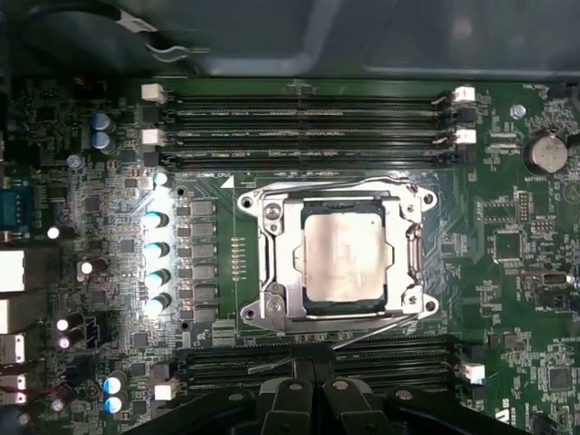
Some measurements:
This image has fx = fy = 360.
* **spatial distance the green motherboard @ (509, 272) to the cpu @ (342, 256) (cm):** 9.6
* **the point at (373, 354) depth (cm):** 18.6
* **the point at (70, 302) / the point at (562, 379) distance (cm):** 26.5
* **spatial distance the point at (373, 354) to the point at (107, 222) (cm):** 15.0
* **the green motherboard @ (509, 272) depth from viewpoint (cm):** 19.6
